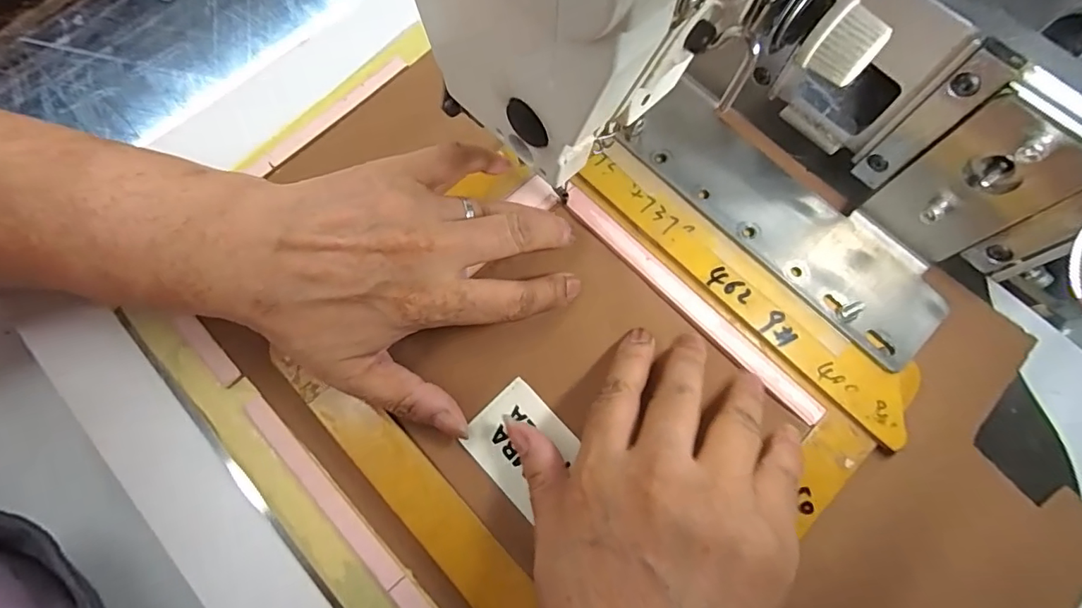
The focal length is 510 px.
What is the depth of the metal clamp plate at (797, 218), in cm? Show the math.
Edges: (644, 116), (928, 340)
Real span ≈ 18.6 cm
Span in pixels = √((928 − 644)² + (340 − 116)²) = 362 px
Distance = focal length × real span / span in pixels = 510 × 18.6 / 362 = 26.2 cm
